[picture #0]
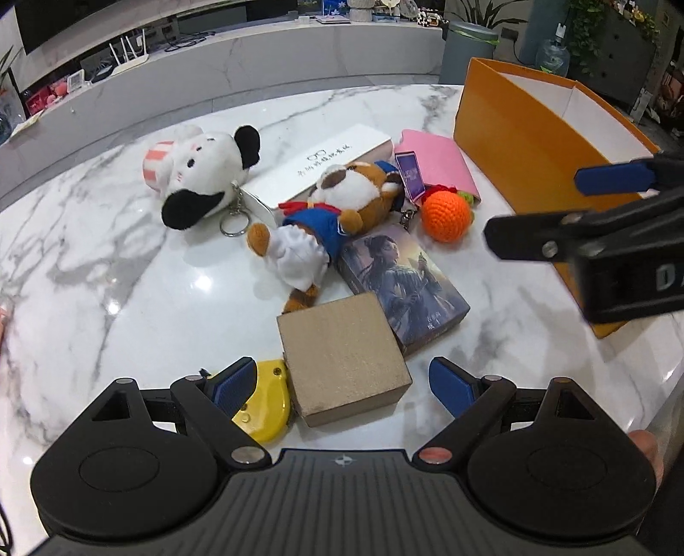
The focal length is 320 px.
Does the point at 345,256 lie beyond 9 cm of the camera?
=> yep
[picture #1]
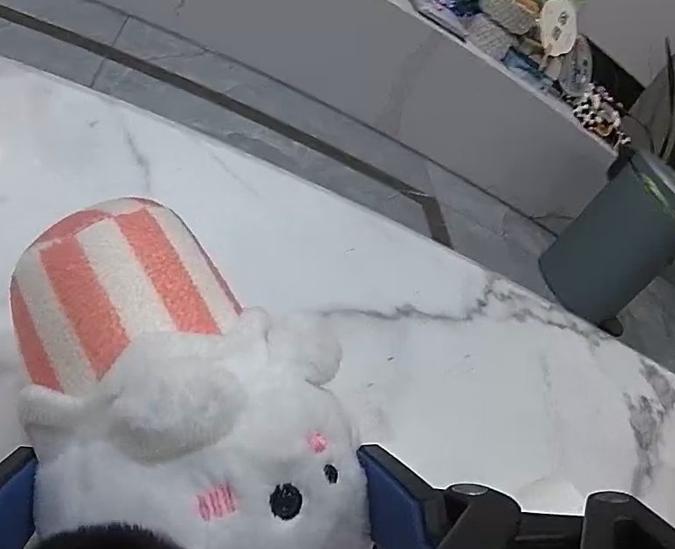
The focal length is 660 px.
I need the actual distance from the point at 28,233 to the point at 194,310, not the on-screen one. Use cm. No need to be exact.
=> Estimated: 13 cm.
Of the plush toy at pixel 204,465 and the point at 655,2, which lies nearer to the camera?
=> The plush toy at pixel 204,465, by the look of it.
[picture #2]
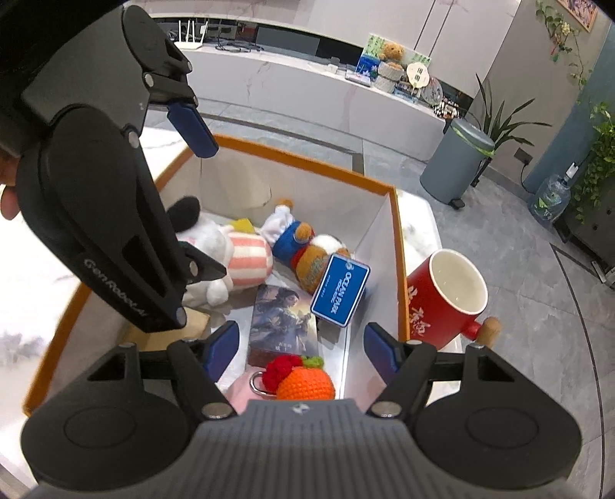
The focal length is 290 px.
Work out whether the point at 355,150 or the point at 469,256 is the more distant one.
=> I think the point at 355,150.
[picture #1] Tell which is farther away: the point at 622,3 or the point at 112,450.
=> The point at 622,3.
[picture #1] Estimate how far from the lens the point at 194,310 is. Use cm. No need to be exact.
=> Close to 13 cm.
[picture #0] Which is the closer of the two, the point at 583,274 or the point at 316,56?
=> The point at 583,274 is closest.
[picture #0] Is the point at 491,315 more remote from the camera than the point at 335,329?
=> yep
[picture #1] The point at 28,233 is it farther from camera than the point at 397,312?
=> nope
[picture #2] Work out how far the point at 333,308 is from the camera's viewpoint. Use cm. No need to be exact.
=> The depth is 23 cm.
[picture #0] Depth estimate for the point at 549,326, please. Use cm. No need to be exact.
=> Maybe 22 cm.
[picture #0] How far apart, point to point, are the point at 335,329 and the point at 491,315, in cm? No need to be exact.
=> Just about 14 cm.
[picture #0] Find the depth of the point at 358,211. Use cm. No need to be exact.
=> Around 21 cm.
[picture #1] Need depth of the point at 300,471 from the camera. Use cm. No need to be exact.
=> Depth: 12 cm.
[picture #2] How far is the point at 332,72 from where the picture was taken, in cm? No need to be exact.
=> It's 131 cm away.
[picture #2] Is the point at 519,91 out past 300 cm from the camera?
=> nope
